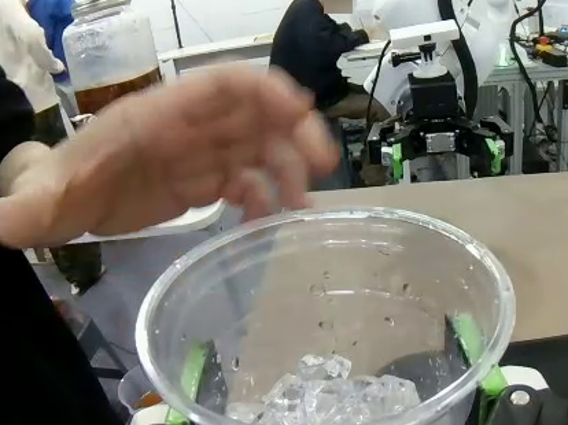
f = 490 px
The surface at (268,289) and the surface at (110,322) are 213.8 cm apart.
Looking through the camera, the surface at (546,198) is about 68.1 cm away.
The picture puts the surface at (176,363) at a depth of 13.6 cm.
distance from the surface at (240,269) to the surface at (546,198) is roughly 66.6 cm
